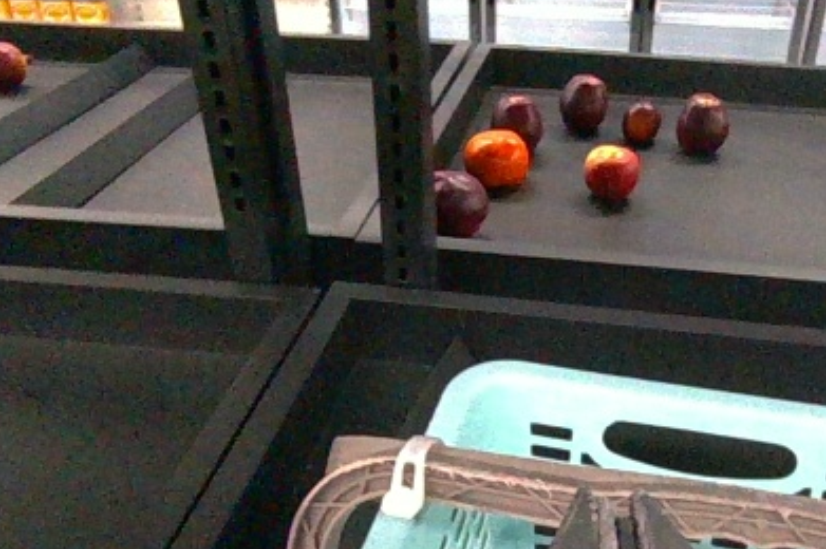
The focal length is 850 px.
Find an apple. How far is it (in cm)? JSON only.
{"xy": [611, 165], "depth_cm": 111.9}
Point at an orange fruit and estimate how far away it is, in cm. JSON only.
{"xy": [495, 155], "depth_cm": 111.9}
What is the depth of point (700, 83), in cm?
148.1
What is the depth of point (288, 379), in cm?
68.6
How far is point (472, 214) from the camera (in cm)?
98.9
